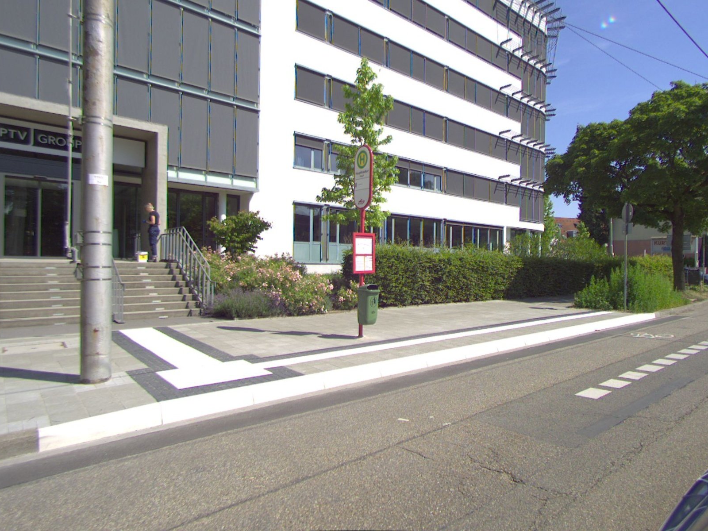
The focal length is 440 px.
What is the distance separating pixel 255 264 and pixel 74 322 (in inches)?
204

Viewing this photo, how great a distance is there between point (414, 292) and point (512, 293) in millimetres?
5756

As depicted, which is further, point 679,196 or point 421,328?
point 679,196

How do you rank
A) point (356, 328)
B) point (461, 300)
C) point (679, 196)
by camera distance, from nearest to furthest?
point (356, 328) < point (461, 300) < point (679, 196)

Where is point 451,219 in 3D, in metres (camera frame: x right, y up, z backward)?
(6.08, 2.79, -27.40)

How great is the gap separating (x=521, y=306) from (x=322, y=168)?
451 inches

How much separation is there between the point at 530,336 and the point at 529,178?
89.7 ft

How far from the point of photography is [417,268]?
1417cm

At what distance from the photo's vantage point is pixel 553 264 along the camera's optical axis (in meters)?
19.8

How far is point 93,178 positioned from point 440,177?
734 inches

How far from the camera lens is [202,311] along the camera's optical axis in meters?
10.3

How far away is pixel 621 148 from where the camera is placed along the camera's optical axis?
17.6 m

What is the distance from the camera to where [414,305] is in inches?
549

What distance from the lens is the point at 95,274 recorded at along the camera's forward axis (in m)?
11.0

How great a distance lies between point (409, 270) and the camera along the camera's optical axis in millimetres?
13822

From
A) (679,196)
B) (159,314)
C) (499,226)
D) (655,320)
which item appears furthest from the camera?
(499,226)

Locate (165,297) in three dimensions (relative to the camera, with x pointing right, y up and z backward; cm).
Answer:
(-473, -77, -1111)

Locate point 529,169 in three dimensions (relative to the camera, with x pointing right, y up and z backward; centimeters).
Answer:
(1339, 706, -3333)

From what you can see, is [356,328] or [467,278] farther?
[467,278]

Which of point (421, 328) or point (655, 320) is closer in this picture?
point (421, 328)

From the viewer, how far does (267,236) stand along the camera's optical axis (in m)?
19.5

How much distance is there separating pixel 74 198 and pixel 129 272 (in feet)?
12.8

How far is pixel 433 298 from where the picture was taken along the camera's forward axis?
48.2ft
